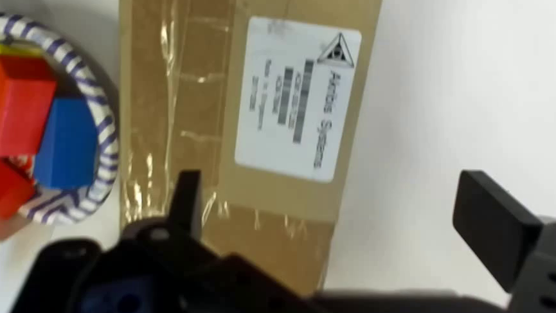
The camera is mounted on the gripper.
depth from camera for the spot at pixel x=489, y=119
About 25.1 centimetres.
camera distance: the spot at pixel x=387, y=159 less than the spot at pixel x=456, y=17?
No.
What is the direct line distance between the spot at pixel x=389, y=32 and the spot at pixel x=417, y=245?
About 12.8 centimetres.
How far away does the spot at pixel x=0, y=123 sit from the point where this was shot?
About 29.9 centimetres.
